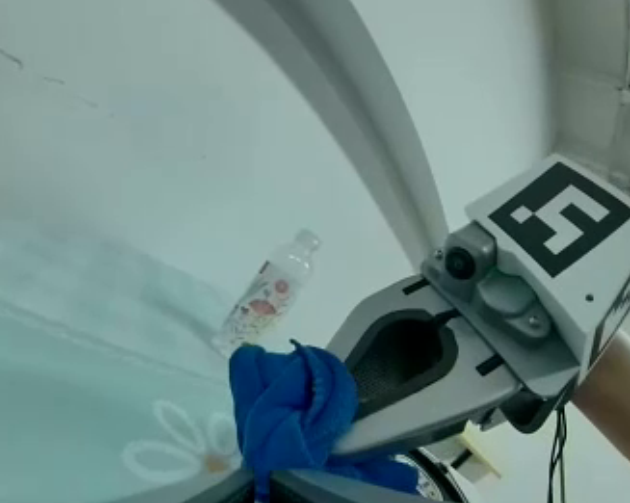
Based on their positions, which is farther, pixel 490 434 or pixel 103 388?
pixel 490 434

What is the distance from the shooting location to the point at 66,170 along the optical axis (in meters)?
0.463

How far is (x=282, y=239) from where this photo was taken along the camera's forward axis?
906mm

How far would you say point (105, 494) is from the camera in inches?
4.07

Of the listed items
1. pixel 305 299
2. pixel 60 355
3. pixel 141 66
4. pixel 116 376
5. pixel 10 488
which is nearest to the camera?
pixel 10 488

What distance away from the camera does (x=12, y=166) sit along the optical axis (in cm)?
38.6

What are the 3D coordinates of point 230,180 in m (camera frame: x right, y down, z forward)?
(-0.207, -0.185, 0.727)

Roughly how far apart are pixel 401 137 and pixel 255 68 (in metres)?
0.508

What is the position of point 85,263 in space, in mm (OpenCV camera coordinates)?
(-357, 0, 378)

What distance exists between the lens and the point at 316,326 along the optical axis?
47.20 inches

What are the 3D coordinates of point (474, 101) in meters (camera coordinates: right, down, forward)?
(0.604, -0.581, 1.059)

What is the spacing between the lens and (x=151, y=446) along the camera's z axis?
0.164 metres

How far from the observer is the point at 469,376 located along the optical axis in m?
0.125

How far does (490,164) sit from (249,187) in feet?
3.889

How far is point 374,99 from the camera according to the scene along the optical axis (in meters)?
0.866

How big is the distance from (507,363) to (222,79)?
72.8 centimetres

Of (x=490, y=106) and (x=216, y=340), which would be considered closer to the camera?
(x=216, y=340)

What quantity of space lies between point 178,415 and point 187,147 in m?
0.588

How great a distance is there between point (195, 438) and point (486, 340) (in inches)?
9.29

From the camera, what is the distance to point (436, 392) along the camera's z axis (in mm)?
125

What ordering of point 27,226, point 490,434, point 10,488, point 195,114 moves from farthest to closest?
1. point 490,434
2. point 195,114
3. point 27,226
4. point 10,488

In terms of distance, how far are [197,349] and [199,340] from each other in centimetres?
3.5
